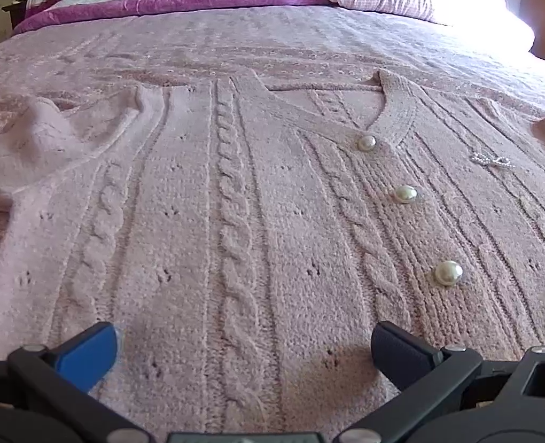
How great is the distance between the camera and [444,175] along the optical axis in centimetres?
27.1

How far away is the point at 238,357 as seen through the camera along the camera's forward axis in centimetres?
14.9

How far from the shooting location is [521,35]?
117.0 cm

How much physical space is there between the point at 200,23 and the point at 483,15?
1022mm

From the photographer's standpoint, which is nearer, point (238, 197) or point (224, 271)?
point (224, 271)

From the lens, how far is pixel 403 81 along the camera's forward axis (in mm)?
408

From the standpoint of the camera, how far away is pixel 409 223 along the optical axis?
22.0cm

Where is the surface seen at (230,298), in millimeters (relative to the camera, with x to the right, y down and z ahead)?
(-18, 34, 172)

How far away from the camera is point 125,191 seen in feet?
0.77

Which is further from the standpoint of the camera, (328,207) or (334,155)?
(334,155)

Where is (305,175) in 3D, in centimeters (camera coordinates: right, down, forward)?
(2.2, -3.1, 26.3)

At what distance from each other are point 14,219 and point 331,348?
0.18m

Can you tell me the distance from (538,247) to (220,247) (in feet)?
0.66

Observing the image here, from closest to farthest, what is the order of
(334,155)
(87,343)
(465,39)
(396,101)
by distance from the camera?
1. (87,343)
2. (334,155)
3. (396,101)
4. (465,39)

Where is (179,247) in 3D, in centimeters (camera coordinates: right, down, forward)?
(-4.7, 1.3, 19.7)

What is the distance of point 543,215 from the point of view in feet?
0.80

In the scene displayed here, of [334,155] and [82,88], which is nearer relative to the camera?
[334,155]

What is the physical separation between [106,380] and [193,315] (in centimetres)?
4.7

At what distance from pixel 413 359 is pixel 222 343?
7.8 centimetres

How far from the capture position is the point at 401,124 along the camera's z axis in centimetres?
33.3

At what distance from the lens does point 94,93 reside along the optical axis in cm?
41.4

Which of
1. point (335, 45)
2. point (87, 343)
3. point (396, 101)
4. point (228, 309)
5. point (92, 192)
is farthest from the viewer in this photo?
point (335, 45)

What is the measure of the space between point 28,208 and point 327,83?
1.044 feet
